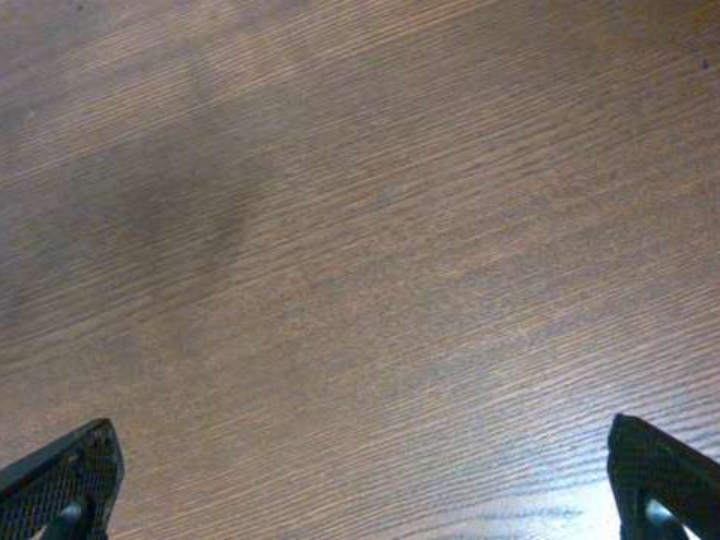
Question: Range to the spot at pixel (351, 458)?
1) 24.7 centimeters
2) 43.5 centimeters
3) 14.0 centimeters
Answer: 1

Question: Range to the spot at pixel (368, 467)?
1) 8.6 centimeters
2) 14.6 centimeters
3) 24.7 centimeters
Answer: 3

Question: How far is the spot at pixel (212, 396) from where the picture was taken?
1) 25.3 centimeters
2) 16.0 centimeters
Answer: 1

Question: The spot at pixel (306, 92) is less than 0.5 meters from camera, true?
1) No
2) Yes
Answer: 2

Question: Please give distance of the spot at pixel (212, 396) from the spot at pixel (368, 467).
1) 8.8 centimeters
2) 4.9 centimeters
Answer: 1

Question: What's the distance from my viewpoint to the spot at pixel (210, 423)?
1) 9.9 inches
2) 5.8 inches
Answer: 1

